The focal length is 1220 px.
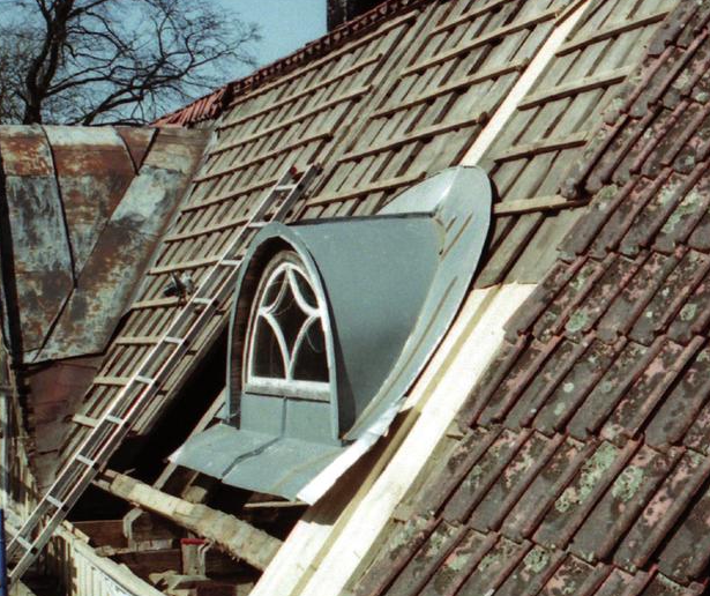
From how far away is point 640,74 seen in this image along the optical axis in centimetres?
670

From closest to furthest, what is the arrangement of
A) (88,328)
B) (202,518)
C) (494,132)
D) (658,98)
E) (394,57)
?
(658,98) → (494,132) → (202,518) → (394,57) → (88,328)

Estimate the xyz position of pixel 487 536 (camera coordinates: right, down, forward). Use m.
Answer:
(0.51, 0.91, 4.80)

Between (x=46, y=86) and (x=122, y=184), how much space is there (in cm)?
1941

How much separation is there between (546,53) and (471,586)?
15.1 feet

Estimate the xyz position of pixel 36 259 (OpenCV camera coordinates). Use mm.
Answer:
(-3768, -454, 14286)

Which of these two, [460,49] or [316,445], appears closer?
[316,445]

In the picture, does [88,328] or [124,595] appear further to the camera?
[88,328]

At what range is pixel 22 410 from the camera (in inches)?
520

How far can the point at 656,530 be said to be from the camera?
4086mm

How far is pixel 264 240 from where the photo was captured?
738 centimetres

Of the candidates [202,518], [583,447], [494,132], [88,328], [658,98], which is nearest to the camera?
[583,447]

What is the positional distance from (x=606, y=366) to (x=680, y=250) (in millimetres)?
608

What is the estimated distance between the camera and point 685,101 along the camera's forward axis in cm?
607

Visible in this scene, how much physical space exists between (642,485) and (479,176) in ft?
11.2

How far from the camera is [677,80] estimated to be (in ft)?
20.7

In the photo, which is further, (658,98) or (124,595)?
(124,595)

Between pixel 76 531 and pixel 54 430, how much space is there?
196 centimetres

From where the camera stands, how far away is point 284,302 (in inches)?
293

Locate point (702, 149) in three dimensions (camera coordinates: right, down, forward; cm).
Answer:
(156, -67, 558)

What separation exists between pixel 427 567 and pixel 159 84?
31.0 metres

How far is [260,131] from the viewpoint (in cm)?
1371

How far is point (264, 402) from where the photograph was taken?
7.60 meters
